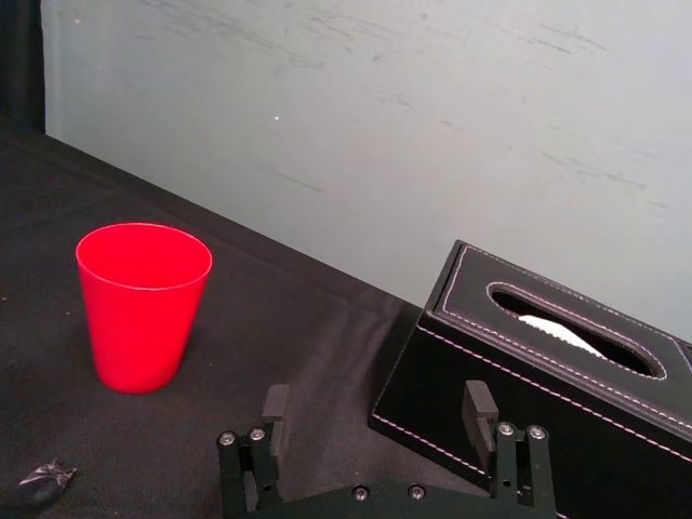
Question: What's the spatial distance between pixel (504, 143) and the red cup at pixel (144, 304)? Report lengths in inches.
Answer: 21.4 in

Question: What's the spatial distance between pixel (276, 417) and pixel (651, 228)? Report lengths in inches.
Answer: 24.6 in

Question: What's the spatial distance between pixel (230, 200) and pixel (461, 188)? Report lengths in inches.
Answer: 16.0 in

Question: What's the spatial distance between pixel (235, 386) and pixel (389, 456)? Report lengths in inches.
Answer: 4.1 in

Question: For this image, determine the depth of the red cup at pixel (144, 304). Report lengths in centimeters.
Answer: 20.0 cm

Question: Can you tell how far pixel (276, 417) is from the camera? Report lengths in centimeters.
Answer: 15.8 cm

